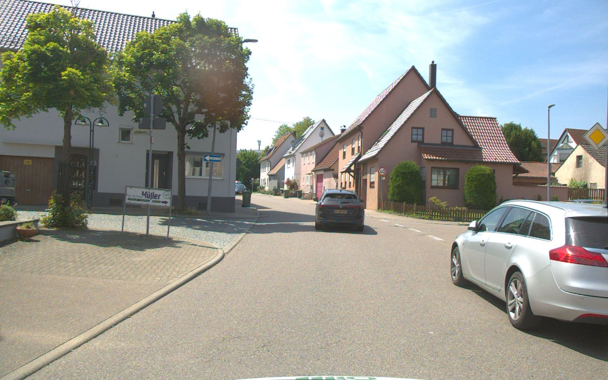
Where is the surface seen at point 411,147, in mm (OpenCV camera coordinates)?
(6996, -2593, 34911)

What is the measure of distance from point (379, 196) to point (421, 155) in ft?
13.1

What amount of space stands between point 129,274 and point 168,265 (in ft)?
3.58

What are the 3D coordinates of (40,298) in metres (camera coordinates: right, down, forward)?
(-3.43, 1.36, 6.52)

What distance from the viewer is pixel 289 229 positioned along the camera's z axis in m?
19.0

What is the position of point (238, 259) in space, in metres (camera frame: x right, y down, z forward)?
(-1.58, 1.55, 11.40)

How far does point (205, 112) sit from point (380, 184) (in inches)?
550

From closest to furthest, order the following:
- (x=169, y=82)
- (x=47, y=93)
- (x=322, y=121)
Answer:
(x=47, y=93)
(x=169, y=82)
(x=322, y=121)

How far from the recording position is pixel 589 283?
508 cm

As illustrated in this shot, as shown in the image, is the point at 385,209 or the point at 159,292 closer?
the point at 159,292

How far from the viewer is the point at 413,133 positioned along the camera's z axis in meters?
38.0

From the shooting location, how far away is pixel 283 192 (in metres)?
75.4

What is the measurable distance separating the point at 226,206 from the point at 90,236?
12.8m

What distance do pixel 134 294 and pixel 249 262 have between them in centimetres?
400

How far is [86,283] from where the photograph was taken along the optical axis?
24.6ft

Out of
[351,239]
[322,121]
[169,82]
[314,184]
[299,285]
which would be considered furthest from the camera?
[322,121]

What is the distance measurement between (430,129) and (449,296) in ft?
93.9

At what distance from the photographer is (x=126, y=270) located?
8.84 m

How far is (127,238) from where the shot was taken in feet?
42.8

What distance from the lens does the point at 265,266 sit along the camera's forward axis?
10489mm

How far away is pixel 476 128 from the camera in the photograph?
121 feet

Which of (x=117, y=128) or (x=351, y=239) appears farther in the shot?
(x=117, y=128)

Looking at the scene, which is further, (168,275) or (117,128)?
(117,128)
